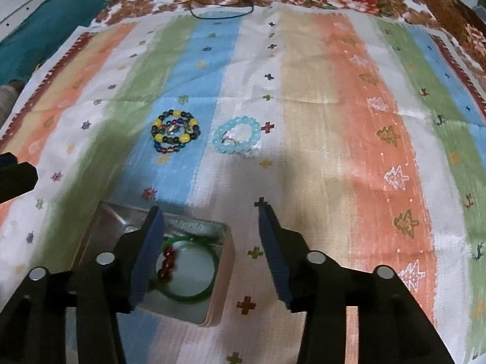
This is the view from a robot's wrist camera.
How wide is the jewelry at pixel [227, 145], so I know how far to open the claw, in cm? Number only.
6.7
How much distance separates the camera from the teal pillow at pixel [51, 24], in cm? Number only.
66.1
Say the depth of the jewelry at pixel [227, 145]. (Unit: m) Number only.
0.329
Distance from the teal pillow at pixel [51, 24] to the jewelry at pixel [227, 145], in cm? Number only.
87.2
